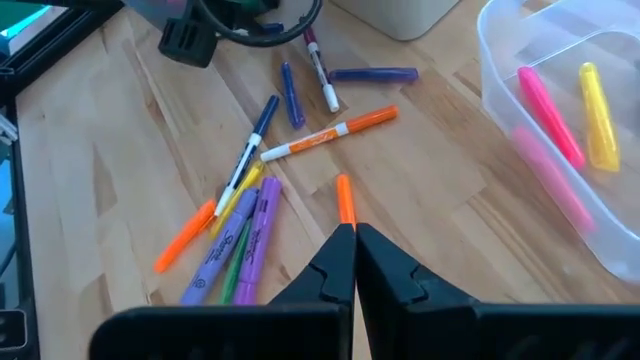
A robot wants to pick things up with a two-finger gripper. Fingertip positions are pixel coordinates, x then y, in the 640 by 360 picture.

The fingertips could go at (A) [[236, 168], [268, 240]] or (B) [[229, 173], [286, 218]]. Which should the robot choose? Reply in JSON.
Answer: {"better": "B", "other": "too_narrow"}

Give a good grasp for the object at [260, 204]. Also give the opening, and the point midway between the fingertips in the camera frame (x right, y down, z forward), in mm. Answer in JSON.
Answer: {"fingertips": [[218, 189], [288, 216]], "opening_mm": 86, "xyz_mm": [-70, 20, 307]}

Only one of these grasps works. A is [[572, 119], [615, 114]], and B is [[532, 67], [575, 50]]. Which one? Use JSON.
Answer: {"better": "A", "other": "misses"}

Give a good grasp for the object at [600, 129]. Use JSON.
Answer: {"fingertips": [[572, 120], [617, 116]]}

